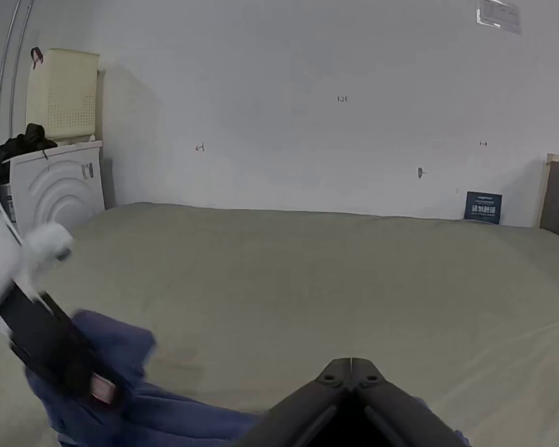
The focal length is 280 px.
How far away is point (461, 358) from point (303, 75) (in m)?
1.107

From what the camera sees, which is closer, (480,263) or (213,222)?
(480,263)

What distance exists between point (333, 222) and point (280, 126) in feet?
1.580

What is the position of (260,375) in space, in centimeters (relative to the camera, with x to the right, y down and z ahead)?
(-3.2, 18.7, 31.4)

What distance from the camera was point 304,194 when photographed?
3.845 feet

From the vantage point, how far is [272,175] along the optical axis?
1.189 m

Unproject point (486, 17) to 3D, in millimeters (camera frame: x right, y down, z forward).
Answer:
(792, -925, 733)

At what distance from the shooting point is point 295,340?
37.3cm

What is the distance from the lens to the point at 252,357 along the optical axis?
1.135 ft

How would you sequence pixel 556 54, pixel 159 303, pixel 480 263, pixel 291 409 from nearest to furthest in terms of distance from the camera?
1. pixel 291 409
2. pixel 159 303
3. pixel 480 263
4. pixel 556 54

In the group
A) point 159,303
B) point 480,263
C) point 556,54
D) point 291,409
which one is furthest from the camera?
point 556,54

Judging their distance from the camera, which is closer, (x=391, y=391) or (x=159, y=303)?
(x=391, y=391)

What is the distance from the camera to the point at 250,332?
1.307ft

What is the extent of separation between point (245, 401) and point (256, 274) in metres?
0.317

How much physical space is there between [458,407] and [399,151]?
986 mm

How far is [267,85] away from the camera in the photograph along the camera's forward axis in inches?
43.06

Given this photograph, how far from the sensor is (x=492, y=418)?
7.39 inches

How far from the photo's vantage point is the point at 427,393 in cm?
25.0

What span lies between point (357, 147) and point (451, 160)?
398mm

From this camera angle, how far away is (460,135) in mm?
920

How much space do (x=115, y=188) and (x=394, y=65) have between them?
1.549 metres

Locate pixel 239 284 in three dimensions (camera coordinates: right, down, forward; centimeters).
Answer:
(-8.2, 11.8, 54.2)

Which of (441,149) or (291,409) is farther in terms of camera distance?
(441,149)
